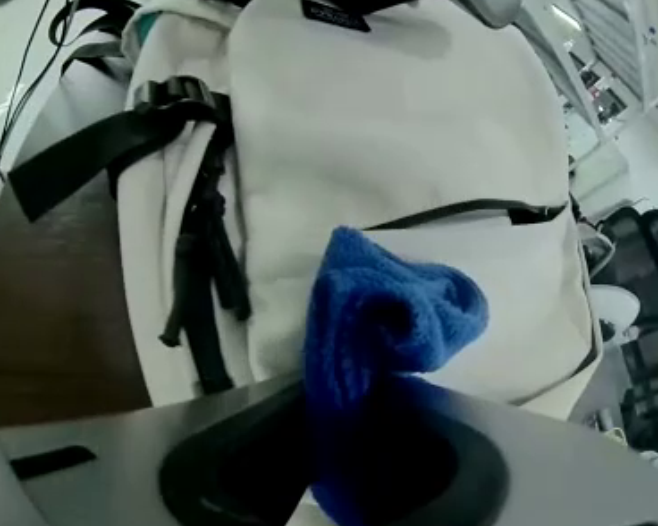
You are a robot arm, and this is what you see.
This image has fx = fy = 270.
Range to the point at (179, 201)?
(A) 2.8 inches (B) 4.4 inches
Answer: B
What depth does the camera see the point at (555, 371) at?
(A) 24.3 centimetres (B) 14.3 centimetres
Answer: B
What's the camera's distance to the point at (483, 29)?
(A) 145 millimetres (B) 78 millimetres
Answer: A
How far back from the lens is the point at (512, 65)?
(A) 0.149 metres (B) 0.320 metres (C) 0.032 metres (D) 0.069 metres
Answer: A
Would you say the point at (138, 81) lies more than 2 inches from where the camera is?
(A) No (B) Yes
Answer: B
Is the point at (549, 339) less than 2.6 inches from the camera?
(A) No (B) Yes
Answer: A
